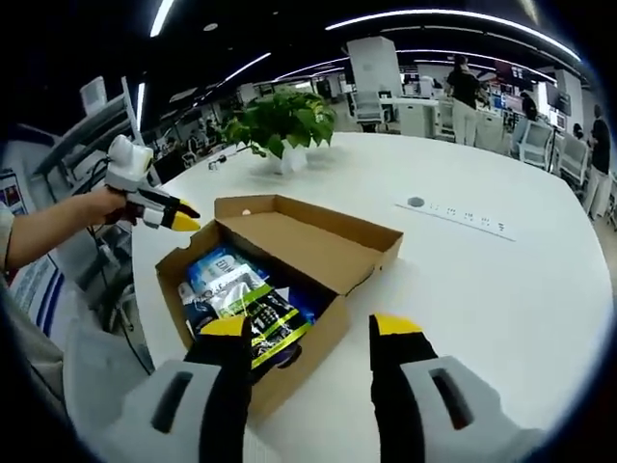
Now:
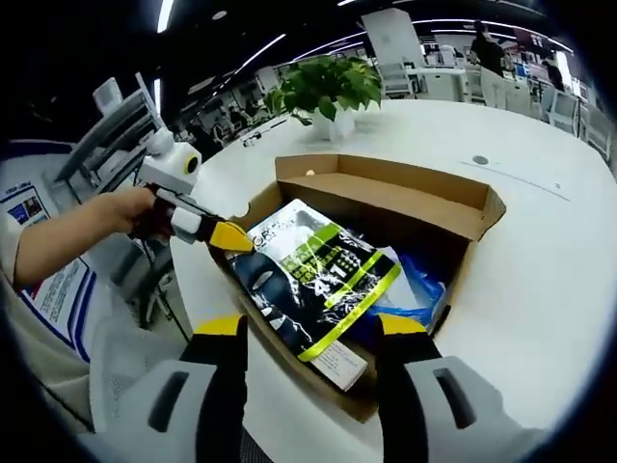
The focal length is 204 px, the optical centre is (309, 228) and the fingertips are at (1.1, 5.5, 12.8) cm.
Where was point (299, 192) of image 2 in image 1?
[231, 233]
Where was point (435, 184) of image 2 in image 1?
[354, 231]
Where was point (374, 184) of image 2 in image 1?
[299, 229]
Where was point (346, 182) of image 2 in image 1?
[272, 225]
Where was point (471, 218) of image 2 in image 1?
[364, 268]
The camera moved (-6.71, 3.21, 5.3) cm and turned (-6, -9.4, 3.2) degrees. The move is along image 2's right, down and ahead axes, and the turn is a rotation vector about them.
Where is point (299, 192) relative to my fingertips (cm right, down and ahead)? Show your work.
Match in image 1: (231, 233)
Lens distortion: too large to triangulate
Estimated depth ≈ 29.5 cm
Right of the camera = (x - centre x) · depth / focal length = (299 - 309) · 29.5 / 204 = -1.4 cm
Down from the camera = (y - centre y) · depth / focal length = (192 - 228) · 29.5 / 204 = -5.2 cm
Offset = (right, down, depth) - fingertips = (-1.4, -5.2, 29.5) - (1.1, 5.5, 12.8) = (-2.5, -10.7, 16.7) cm
Between the fingers? no
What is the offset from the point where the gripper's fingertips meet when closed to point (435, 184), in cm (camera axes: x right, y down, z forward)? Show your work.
Match in image 1: (354, 231)
Lens distortion: too large to triangulate
Estimated depth ≈ 26.5 cm
Right of the camera ≈ 19.4 cm
Down from the camera ≈ -6.7 cm
Offset = (right, down, depth) - fingertips = (19.4, -6.7, 26.5) - (1.1, 5.5, 12.8) = (18.3, -12.2, 13.7) cm
Between the fingers? no
